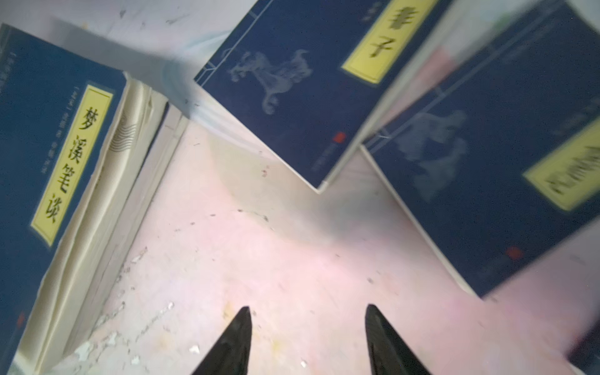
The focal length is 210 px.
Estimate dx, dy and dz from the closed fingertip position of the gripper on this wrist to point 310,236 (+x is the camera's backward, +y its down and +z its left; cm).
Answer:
(-7.3, -1.6, -0.8)

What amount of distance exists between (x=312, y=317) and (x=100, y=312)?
16.9 centimetres

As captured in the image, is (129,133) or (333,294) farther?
(333,294)

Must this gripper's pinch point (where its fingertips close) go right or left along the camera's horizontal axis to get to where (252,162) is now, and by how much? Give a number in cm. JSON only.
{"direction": "left", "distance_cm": 3.9}

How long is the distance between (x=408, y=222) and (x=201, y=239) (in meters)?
0.167

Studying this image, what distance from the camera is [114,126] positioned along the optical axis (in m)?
0.130

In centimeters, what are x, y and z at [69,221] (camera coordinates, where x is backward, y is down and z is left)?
(-13.0, 1.8, 14.3)

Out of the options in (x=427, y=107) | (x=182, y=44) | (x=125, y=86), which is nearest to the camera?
(x=125, y=86)

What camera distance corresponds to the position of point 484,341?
6.40 inches

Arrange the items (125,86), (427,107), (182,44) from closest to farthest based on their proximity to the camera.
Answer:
(125,86) → (427,107) → (182,44)

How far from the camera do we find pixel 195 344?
166 mm

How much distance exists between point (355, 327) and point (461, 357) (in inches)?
3.31

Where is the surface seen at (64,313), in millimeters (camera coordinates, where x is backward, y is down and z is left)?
(-139, 76, 156)

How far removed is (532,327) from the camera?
16.2 centimetres

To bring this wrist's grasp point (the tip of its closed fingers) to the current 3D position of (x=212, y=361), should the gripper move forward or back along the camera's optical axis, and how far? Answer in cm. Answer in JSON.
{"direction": "back", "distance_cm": 3.0}

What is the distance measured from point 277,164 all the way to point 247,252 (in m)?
0.071

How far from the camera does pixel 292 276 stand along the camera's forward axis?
0.167 m

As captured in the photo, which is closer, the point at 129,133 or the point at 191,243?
the point at 129,133

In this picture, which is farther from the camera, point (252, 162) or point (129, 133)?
point (252, 162)

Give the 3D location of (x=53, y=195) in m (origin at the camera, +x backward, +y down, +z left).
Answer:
(-0.133, 0.003, 0.156)

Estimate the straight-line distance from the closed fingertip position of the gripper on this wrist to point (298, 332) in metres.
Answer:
0.088

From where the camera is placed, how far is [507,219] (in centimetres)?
15.3

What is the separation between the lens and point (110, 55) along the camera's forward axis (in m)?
0.179

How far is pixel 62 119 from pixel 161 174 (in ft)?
0.205

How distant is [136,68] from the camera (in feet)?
0.583

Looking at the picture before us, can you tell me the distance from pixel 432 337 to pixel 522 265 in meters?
0.080

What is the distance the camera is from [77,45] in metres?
0.180
